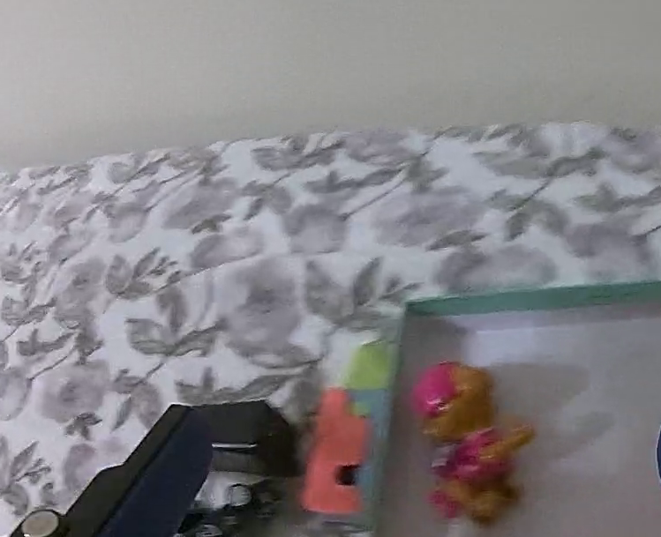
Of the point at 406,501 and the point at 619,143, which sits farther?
the point at 619,143

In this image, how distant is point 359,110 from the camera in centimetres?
48.4

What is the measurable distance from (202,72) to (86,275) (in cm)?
23.0

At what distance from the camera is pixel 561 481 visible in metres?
0.23

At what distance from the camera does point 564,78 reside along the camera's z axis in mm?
387

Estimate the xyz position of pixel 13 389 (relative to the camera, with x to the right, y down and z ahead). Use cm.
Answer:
(-28.3, 10.5, 41.2)

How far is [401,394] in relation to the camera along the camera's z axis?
277 millimetres

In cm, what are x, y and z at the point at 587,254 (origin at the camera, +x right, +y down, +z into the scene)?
(16.0, -0.8, 31.3)

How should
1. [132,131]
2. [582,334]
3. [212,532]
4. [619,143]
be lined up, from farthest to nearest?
[132,131]
[619,143]
[582,334]
[212,532]

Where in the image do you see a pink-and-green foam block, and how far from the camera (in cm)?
(343, 446), 26.7 cm

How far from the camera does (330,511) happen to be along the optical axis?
24.6 cm

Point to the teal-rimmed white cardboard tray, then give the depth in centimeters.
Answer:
(597, 289), 26.5 centimeters

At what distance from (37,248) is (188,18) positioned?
29.7 cm

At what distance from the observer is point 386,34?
0.42 meters

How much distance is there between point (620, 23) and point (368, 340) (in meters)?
0.30

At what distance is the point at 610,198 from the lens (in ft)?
1.10

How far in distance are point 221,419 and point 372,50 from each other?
32.2 cm

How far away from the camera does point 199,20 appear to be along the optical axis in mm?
478

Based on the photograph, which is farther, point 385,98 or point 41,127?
point 41,127
